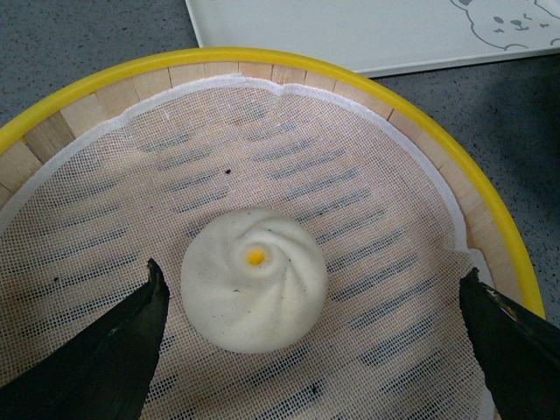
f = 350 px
### sideways + vertical offset from gripper axis to the wooden steamer basket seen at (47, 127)
10.6 centimetres to the left, 2.9 centimetres up

### How far off is the wooden steamer basket from whoever took this picture?
14.4 centimetres

